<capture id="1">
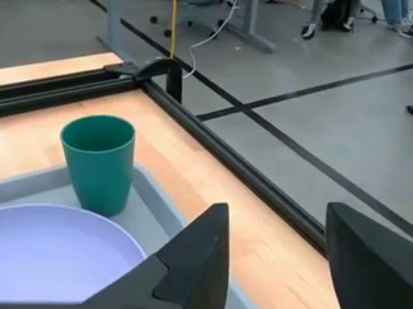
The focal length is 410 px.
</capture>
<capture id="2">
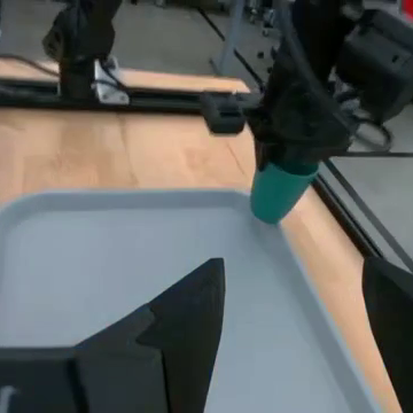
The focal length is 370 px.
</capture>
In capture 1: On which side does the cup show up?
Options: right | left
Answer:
left
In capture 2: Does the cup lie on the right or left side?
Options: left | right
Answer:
right
